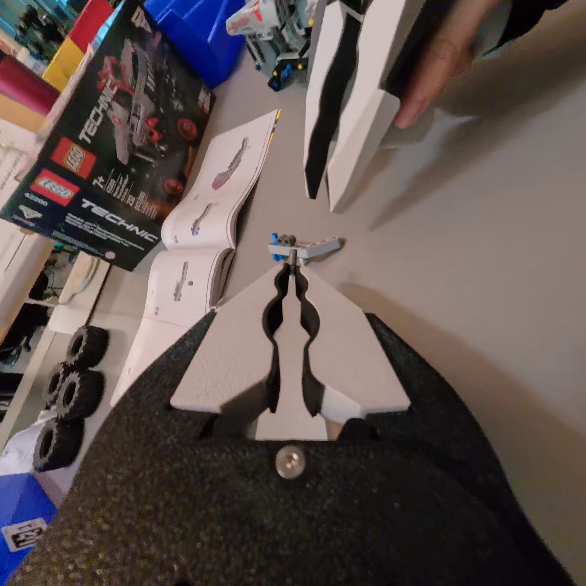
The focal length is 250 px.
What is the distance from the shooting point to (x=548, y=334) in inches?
4.68

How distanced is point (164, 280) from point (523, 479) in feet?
1.064

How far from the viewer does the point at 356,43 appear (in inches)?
5.38

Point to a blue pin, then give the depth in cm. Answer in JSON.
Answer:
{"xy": [275, 236], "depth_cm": 20.8}

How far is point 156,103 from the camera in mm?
331

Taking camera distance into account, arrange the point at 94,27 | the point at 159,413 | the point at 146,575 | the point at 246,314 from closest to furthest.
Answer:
the point at 146,575 → the point at 159,413 → the point at 246,314 → the point at 94,27

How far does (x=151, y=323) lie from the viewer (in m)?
0.291

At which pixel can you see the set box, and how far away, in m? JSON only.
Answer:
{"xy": [104, 152], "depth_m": 0.282}

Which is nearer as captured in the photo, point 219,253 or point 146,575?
point 146,575

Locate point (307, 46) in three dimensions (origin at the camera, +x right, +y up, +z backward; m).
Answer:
(0.015, 0.247, -0.247)

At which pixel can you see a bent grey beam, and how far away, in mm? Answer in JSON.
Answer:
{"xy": [309, 246], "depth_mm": 191}

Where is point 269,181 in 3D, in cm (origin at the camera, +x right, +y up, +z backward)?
(-2.5, 12.3, -27.0)

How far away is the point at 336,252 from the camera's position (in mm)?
196

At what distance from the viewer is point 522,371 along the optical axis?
4.70 inches

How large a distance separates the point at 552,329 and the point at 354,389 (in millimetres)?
120

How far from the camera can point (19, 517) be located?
249 mm

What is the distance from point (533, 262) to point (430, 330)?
6.2cm

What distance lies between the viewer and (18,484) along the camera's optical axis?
298 mm

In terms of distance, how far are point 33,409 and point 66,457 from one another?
19.0 cm

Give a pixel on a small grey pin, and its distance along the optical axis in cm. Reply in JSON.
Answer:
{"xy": [293, 258], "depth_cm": 14.4}
